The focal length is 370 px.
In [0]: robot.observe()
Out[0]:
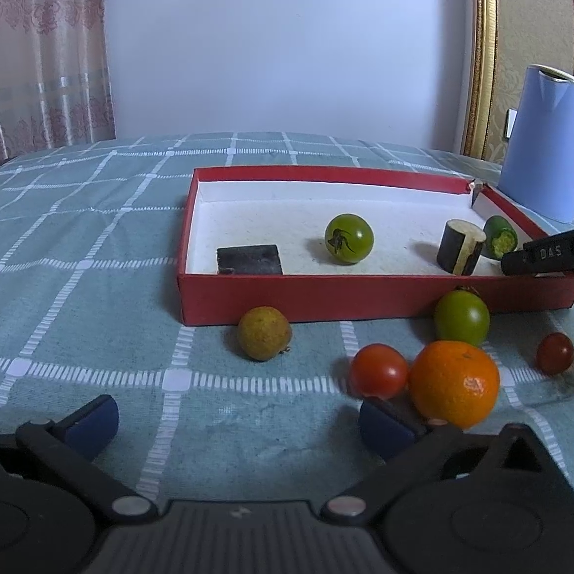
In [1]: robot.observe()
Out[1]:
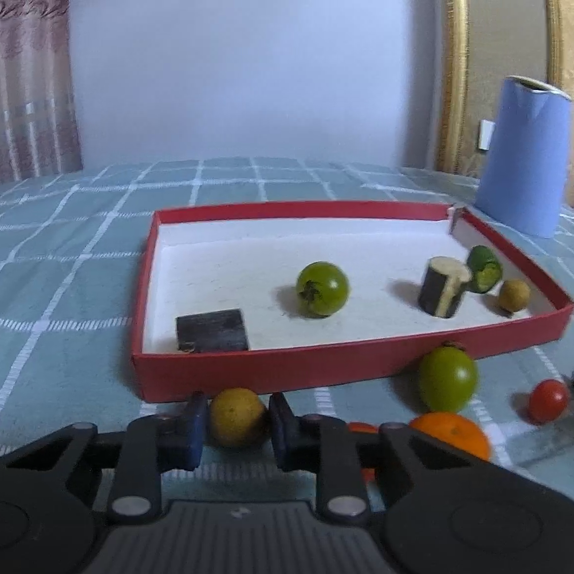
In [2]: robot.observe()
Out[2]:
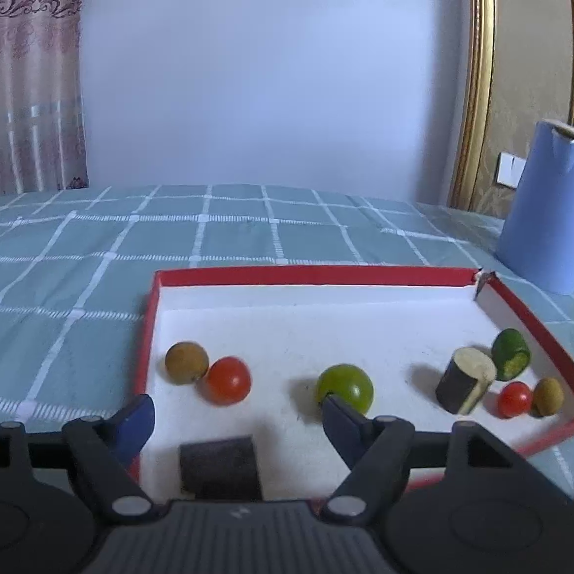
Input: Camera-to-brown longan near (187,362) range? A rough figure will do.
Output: Depth: 209 millimeters.
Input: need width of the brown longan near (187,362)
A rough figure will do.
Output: My estimate is 26 millimeters.
